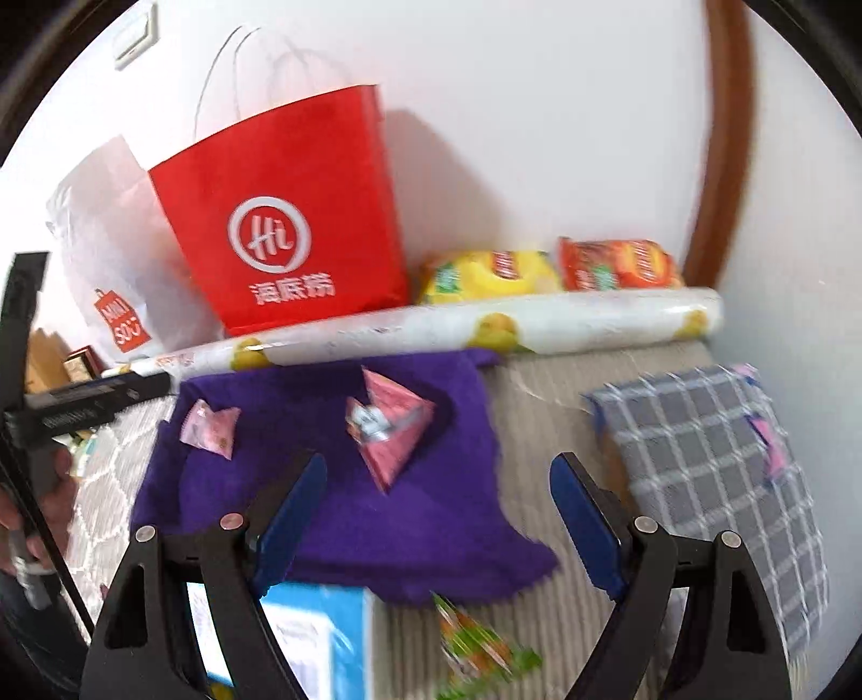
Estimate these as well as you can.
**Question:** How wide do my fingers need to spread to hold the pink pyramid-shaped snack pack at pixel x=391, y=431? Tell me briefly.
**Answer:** About 59 mm across.

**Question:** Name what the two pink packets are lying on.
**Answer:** a purple cloth

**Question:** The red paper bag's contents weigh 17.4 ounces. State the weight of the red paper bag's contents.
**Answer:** 17.4 ounces

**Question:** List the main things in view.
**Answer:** shopping bags, chip bags, a long roll, snack packets, purple cloth, checked cloth, blue and white box, grippers

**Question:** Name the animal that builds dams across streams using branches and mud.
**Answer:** beaver

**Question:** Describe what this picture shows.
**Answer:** A gripper's view of a striped surface with snack packets, cloths and a long patterned roll, with shopping bags and chip bags against a white wall.

